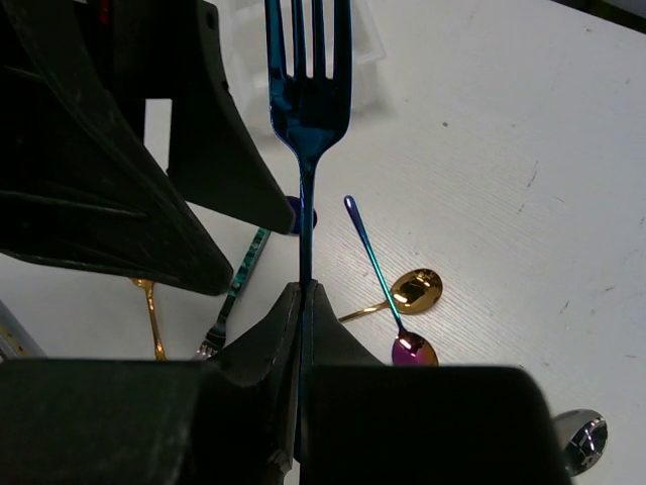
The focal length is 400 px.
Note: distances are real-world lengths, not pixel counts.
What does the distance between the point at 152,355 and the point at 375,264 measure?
0.833 feet

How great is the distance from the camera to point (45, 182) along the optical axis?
141 mm

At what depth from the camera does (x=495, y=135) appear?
432 millimetres

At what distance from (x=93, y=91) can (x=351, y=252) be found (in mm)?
314

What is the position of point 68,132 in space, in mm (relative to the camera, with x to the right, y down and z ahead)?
(-87, -39, 133)

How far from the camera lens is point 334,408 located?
0.032m

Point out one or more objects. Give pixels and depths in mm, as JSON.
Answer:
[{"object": "slim iridescent blue metal fork", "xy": [308, 101], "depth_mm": 117}]

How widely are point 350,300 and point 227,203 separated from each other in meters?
0.217

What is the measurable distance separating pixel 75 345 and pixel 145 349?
3.47 inches

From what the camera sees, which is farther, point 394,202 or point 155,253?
point 394,202

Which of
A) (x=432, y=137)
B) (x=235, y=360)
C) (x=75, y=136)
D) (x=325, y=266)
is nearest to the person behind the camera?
(x=235, y=360)

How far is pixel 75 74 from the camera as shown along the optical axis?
0.400 feet

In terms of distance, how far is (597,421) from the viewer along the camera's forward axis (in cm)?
30.9

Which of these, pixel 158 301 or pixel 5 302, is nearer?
pixel 158 301

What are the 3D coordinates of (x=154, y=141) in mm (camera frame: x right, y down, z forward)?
(-220, -139, 512)

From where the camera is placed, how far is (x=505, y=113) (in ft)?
1.440

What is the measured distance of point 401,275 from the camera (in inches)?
15.72

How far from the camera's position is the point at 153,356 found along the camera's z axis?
41.6 cm
